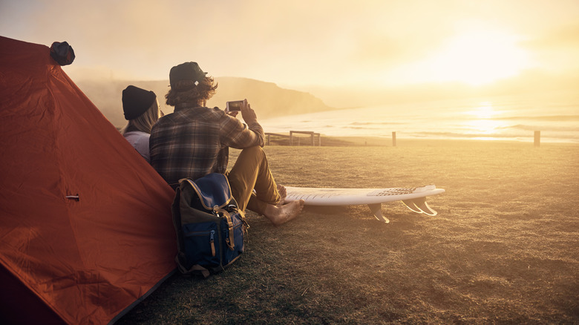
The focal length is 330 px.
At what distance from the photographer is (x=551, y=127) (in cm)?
2383

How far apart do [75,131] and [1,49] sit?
544mm

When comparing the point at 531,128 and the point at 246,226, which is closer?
the point at 246,226

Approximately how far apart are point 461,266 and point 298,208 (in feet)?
5.04

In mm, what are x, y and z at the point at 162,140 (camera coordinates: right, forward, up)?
(-896, 2314, 155)

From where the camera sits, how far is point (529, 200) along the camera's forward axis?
3.77m

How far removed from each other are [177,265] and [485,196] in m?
3.73

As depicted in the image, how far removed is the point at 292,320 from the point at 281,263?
0.67 meters

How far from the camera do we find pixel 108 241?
1783 millimetres

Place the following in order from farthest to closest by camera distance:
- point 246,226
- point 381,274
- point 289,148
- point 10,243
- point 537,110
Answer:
point 537,110 > point 289,148 > point 246,226 > point 381,274 > point 10,243

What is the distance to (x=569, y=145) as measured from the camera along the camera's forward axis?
10656mm

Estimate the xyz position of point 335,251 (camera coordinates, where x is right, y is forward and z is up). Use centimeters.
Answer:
(35, 247, -67)

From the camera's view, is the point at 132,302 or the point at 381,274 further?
the point at 381,274

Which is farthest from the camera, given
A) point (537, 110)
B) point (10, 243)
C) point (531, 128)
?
point (537, 110)

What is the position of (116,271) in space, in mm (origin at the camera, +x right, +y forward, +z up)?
(-928, 1759, -589)

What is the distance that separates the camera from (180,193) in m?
2.05

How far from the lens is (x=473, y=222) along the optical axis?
9.98 feet

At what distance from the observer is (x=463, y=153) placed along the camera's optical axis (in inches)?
348

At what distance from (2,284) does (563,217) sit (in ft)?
13.7

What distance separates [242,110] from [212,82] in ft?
1.17

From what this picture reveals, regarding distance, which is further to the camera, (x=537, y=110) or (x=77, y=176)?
(x=537, y=110)

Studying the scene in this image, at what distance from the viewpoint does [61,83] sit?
1839 millimetres

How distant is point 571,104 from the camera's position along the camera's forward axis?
130 feet
